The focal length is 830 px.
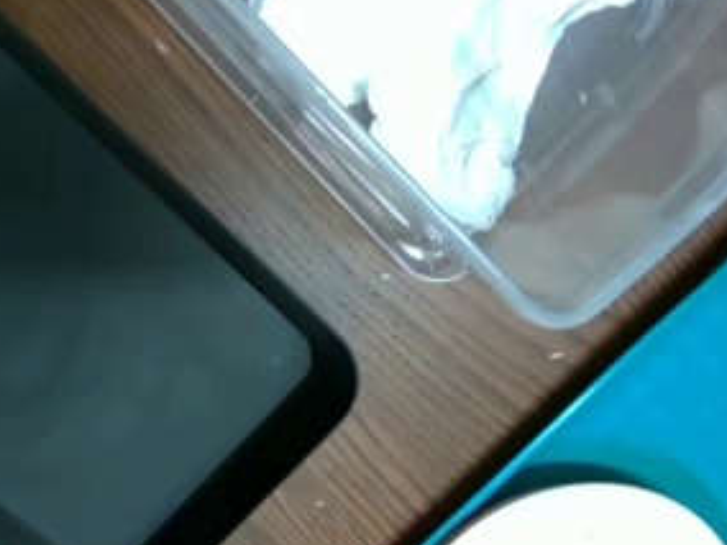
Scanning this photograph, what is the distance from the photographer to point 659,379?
42.0cm

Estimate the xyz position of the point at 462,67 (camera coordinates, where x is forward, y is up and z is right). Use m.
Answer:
(0.356, 0.082, 0.038)

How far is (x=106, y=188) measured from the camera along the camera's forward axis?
335 mm

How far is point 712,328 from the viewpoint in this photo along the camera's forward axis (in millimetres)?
424

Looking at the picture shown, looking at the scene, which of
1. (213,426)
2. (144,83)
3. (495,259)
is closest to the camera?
(144,83)

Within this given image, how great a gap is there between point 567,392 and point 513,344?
0.124 ft

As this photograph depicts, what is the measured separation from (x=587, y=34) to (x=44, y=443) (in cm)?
29.4

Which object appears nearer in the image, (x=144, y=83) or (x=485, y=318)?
(x=144, y=83)

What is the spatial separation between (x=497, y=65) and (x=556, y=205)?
0.071m

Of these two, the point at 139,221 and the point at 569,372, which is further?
the point at 569,372

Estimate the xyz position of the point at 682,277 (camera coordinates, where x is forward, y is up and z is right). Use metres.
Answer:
(0.414, -0.004, 0.147)

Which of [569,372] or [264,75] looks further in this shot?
[569,372]

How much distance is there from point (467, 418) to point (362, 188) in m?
0.119

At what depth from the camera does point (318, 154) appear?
358 mm

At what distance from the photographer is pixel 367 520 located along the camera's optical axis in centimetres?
38.9

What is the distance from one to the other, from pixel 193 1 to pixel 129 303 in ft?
0.409

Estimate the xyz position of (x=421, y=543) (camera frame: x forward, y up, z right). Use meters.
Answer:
(0.392, -0.129, 0.027)

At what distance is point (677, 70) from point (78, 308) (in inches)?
11.16

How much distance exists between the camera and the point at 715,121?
40.6 cm

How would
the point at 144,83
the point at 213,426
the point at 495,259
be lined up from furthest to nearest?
the point at 495,259, the point at 213,426, the point at 144,83

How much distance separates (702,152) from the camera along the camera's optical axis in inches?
15.88

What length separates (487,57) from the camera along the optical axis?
1.173 ft

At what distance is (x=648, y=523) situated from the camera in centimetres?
42.0
